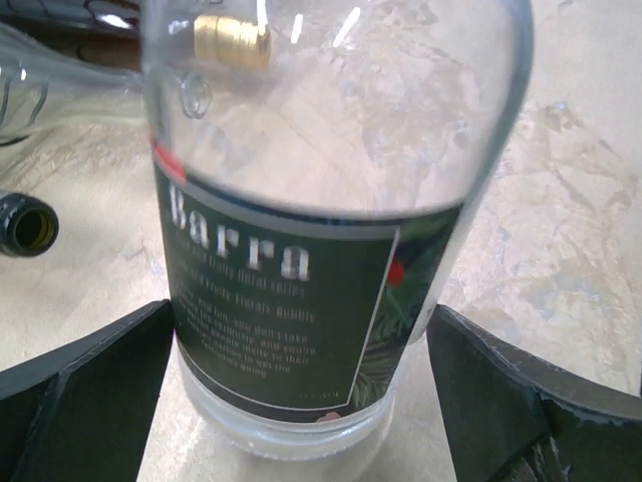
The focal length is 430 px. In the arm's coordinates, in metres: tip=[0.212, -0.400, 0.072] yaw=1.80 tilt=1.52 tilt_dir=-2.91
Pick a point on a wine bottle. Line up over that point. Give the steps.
Wine bottle: pixel (86, 29)
Going straight down, the gripper lands at: (300, 314)
Gap right in the picture ≈ -0.163 m
Gap up in the picture ≈ 0.240 m
Picture right, in the arm's axes = (cos(yaw), sin(yaw)) = (cos(1.80), sin(1.80)) = (-0.227, 0.974)
Picture up, in the arm's axes = (-sin(yaw), cos(yaw)) = (-0.974, -0.227)
Move = gap right × picture right + gap up × picture up = -0.163 × (-0.227, 0.974) + 0.240 × (-0.974, -0.227) = (-0.197, -0.213) m
Target = tip + move = (0.212, -0.400) + (-0.197, -0.213) = (0.015, -0.613) m
Distance to move = √((-0.197)² + (-0.213)²) = 0.290 m
Lined up to begin with (within 0.02 m)? 0.290 ≥ 0.02, so no
